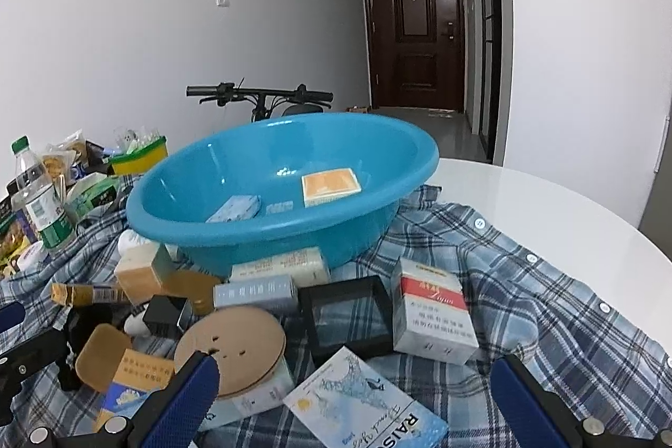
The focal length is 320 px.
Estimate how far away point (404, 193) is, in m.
0.238
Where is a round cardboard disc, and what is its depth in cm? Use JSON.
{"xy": [229, 350], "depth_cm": 19.4}
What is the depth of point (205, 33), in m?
1.001
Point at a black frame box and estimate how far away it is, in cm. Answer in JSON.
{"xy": [348, 316], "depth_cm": 26.2}
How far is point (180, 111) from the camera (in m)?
1.008
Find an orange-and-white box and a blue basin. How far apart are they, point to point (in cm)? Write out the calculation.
Orange-and-white box: at (330, 187), depth ≈ 32.0 cm
Blue basin: at (269, 249), depth ≈ 24.1 cm
Difference across the image ≈ 7.7 cm
Depth difference = 32.0 − 24.1 = 7.9 cm
Straight-line distance = √(difference across the image² + depth difference²) = √(7.7² + 7.9²) = 11.0 cm
